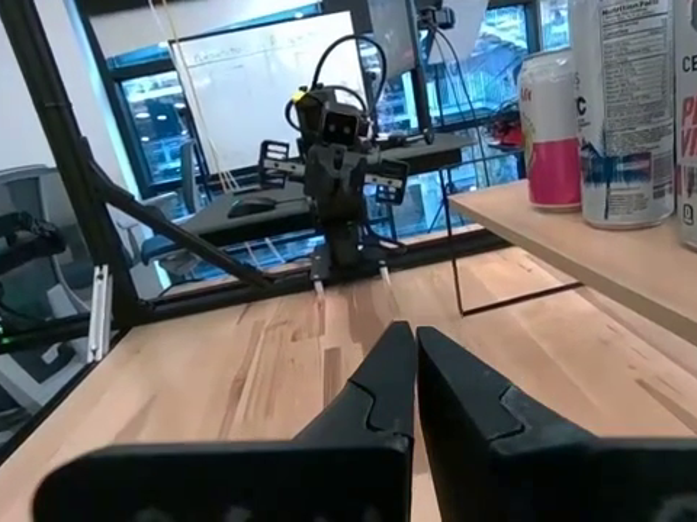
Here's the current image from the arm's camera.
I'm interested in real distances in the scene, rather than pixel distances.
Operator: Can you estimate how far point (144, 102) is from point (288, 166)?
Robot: 352.3 centimetres
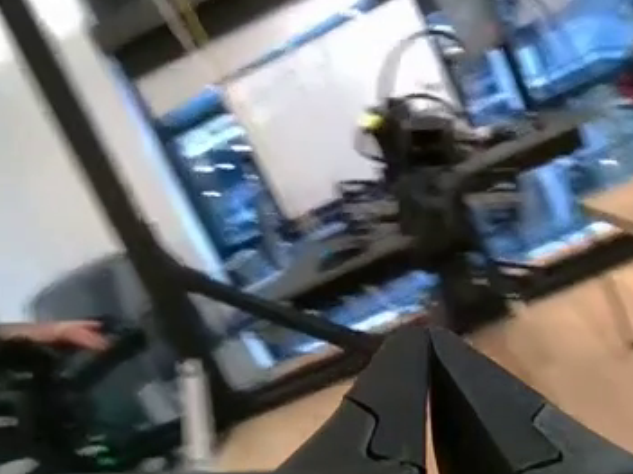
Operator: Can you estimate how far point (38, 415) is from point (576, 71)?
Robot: 334.6 centimetres
